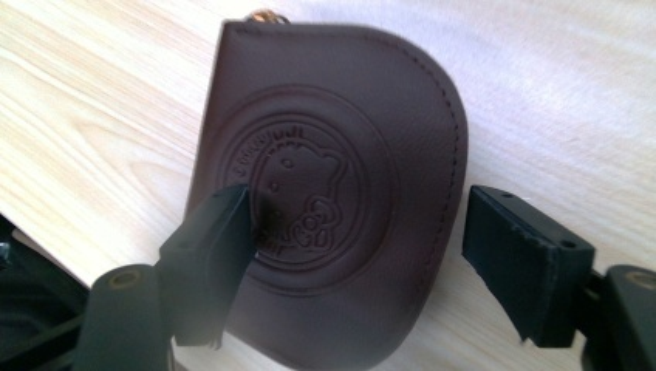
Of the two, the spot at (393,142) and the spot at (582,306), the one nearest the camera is the spot at (582,306).
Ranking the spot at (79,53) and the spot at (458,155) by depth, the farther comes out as the spot at (79,53).
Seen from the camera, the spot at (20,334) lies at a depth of 9 in.
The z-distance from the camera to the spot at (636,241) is 4 in.
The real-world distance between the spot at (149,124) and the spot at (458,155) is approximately 5 in.
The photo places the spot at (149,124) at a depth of 6 in.
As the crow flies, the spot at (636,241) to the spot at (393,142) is 3 in.
